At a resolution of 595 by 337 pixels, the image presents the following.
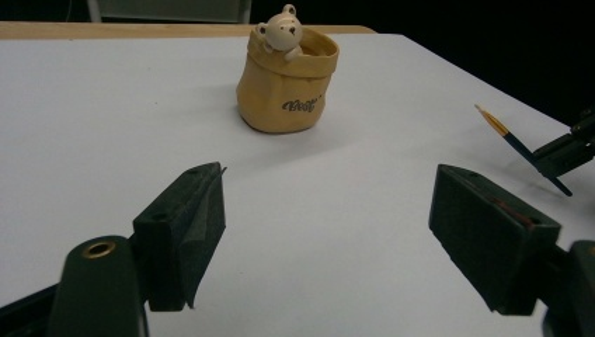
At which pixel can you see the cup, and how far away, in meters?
[286,84], 0.252 meters

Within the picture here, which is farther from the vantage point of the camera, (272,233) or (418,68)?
(418,68)

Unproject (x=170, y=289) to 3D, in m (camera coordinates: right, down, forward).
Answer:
(-0.029, 0.027, 0.069)

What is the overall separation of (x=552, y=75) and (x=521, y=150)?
0.582 m

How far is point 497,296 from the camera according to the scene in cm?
7.3

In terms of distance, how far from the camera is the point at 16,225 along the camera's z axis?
0.166 m

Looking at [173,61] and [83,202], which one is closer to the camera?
[83,202]

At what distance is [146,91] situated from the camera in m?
0.291

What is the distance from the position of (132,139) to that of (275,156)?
0.114 m

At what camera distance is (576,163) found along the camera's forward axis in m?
0.284

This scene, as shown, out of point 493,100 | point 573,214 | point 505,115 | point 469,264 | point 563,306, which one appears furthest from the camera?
point 493,100

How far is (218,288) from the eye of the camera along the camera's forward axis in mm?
167

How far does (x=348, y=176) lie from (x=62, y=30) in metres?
0.390

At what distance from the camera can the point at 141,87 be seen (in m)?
0.294

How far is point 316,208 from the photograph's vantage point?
229 mm

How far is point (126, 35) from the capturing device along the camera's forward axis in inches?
15.77

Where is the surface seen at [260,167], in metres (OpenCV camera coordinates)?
(-0.031, -0.001, 0.248)

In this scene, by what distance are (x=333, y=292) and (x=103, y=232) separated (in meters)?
0.139
